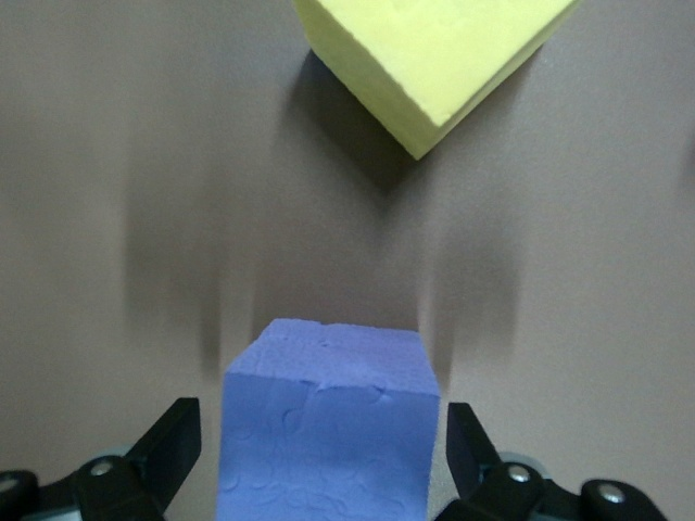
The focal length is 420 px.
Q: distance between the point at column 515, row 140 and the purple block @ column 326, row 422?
around 12.1 centimeters
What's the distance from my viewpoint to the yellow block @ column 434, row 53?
around 10.0 centimeters
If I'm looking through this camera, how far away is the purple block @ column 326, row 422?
around 11.1 centimeters
